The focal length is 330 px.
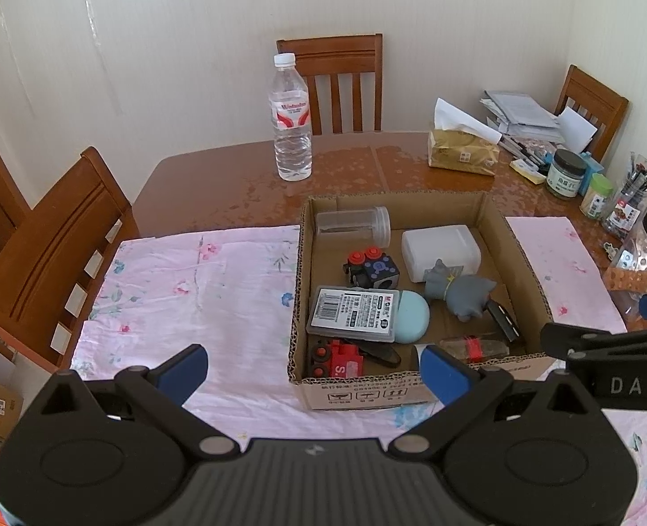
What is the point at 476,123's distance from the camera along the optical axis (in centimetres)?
48.5

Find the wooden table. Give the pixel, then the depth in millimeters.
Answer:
(229, 180), 593 millimeters

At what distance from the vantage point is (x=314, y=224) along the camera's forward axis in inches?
17.00

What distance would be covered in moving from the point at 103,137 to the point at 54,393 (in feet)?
5.295

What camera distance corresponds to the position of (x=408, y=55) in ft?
3.581

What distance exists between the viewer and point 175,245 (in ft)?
1.540

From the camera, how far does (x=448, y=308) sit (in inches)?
14.00

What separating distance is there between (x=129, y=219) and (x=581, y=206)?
0.858m

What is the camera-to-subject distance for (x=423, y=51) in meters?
1.077

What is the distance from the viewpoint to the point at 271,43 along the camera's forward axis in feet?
3.414

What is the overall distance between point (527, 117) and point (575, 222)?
0.795 m

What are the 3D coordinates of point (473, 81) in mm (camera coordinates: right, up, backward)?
(646, 779, -1163)

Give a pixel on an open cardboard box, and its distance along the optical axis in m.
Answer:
(299, 282), 0.324 m

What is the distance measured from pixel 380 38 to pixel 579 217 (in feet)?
3.113

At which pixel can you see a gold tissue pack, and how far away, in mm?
(460,153), 542 mm

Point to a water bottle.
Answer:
[291,122]

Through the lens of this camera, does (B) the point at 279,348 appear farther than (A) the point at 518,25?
No

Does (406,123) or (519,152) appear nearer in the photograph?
(519,152)

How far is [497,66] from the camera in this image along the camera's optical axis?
3.601 feet

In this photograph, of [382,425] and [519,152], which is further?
[519,152]

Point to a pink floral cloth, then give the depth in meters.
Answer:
[194, 291], 0.409 meters

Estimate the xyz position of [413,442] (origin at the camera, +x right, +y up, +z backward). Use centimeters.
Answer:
(1.9, -3.7, -6.0)
